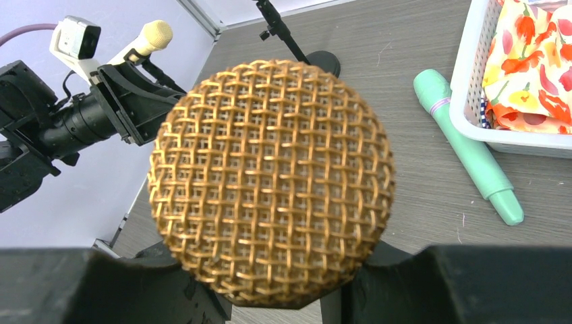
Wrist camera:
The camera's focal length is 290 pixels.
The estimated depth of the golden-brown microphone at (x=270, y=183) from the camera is 61 mm.
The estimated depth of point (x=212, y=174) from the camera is 61 mm.
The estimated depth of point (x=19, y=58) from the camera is 603 mm.
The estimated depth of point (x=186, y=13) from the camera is 884 mm.
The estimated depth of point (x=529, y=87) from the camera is 297 mm.
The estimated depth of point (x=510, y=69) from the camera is 332 mm.
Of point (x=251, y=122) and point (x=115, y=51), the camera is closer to point (x=251, y=122).
